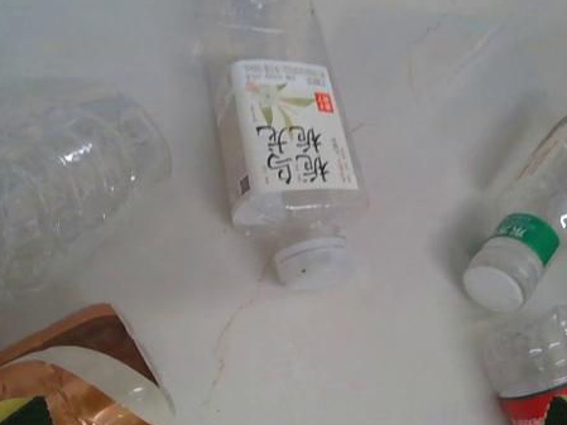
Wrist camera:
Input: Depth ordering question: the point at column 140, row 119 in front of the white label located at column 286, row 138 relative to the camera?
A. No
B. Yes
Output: B
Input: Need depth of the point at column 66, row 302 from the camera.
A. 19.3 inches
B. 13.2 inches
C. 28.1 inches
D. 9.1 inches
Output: D
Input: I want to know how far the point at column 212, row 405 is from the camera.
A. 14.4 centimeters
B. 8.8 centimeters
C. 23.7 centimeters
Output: C
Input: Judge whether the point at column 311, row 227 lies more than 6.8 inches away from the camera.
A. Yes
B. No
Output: A
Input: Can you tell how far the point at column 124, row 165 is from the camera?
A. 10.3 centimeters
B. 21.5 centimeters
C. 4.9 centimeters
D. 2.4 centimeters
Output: B
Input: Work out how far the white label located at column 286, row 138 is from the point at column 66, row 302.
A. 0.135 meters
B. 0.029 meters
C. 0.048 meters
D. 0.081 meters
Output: A
